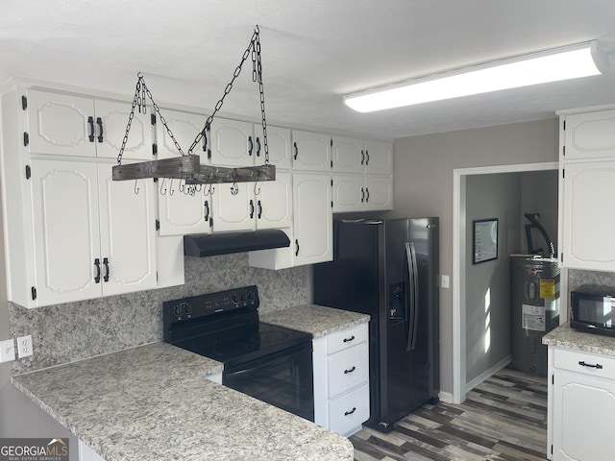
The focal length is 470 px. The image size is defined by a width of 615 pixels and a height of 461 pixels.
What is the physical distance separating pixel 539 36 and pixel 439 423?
10.1 ft

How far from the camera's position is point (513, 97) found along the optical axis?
9.16 feet

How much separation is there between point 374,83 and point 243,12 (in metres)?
1.08

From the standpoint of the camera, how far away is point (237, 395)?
2168 mm

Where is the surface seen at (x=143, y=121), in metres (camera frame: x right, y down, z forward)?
(-0.94, -0.62, 2.70)

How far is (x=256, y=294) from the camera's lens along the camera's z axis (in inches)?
143

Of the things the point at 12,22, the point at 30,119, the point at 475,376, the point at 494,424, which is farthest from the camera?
the point at 475,376

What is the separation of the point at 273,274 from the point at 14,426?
197cm

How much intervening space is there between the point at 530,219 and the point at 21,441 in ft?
16.4

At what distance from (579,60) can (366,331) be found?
2.44 metres

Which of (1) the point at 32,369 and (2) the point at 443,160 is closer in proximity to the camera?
(1) the point at 32,369

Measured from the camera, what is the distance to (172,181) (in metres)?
2.81

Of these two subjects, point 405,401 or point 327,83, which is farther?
point 405,401

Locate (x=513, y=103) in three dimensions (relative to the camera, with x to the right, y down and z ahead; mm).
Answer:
(1295, -800, 2959)

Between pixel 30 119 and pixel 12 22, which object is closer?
pixel 12 22

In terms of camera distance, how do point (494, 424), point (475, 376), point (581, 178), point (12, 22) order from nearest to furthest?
1. point (12, 22)
2. point (581, 178)
3. point (494, 424)
4. point (475, 376)

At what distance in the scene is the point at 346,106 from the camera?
291 cm

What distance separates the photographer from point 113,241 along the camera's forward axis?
259 cm

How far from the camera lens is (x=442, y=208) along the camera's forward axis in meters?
4.18

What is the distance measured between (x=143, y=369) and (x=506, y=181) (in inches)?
164

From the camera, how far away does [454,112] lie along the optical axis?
324 centimetres

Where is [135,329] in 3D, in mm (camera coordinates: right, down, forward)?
(-1091, 633, 2996)

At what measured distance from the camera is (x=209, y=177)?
1764 millimetres
